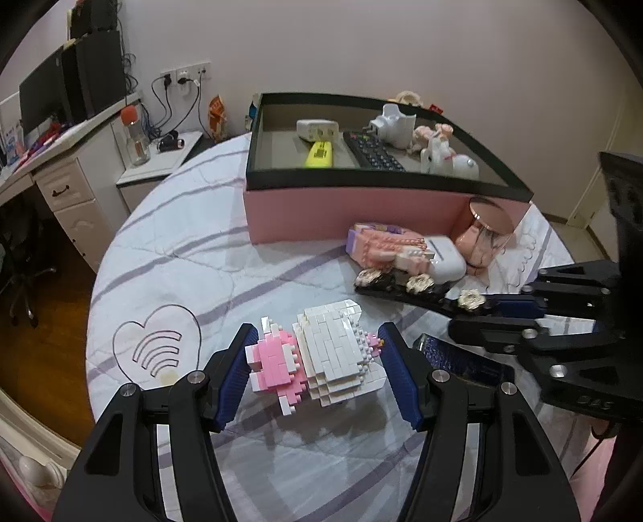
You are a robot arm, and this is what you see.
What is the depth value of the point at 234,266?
16.4 centimeters
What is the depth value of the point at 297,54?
76.6 centimeters
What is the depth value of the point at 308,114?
30.9 centimeters
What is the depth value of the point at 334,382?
8.4 centimeters
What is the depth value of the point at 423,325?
14.7 centimeters
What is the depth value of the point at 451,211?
18.0 centimeters
